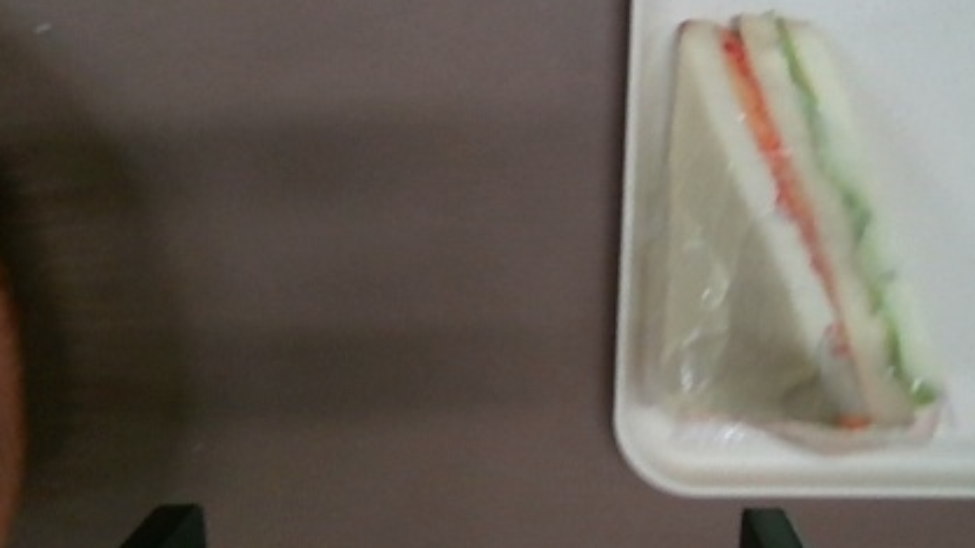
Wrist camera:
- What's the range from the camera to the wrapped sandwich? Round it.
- 26 cm.
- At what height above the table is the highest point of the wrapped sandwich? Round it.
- 11 cm.
